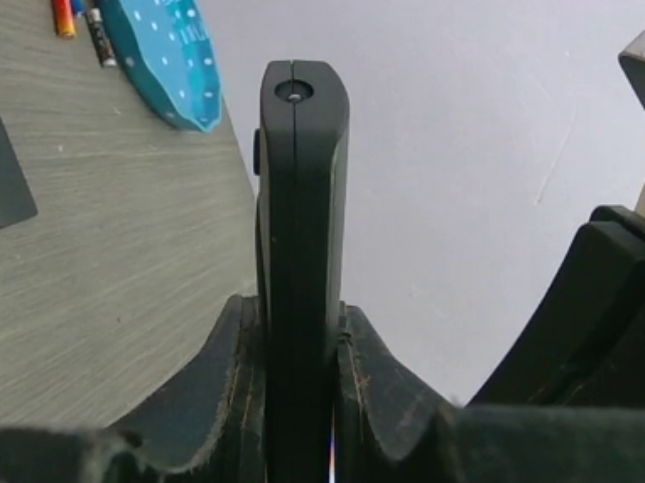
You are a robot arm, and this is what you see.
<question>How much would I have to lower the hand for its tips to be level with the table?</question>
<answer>0.170 m</answer>
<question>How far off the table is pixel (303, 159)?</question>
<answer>0.192 m</answer>
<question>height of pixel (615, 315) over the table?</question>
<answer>0.240 m</answer>
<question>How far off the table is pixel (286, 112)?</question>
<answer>0.191 m</answer>
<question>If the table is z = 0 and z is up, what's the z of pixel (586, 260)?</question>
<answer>0.238 m</answer>
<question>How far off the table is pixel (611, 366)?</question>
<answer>0.235 m</answer>
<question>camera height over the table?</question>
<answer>0.209 m</answer>
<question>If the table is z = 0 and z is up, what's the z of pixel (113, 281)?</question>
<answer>0.000 m</answer>
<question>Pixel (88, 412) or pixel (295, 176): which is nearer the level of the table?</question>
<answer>Pixel (88, 412)</answer>
